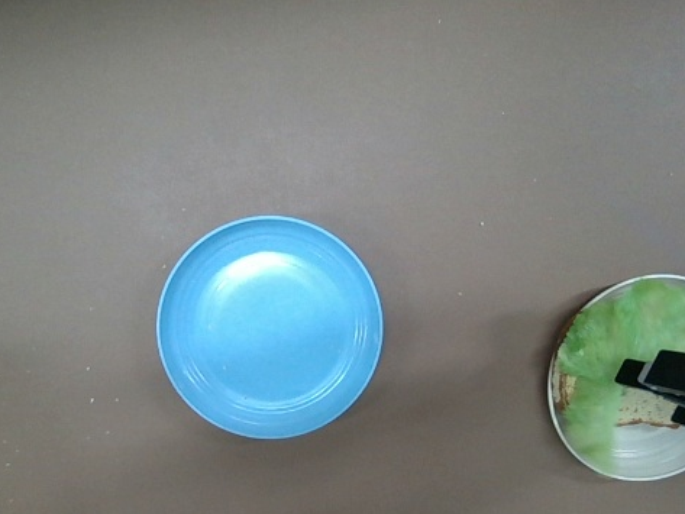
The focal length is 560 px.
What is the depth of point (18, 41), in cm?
46.9
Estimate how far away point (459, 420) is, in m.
0.54
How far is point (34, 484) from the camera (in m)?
0.53
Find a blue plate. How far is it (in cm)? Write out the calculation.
Position in the image: (271, 310)
Opposite edges: (158, 327), (383, 327)
Size in the image = 383 − 158 = 225 px
Real size ≈ 19.8 cm
Distance from the camera = focal length × real size / size in the image = 560 × 19.8 / 225 = 49.3 cm
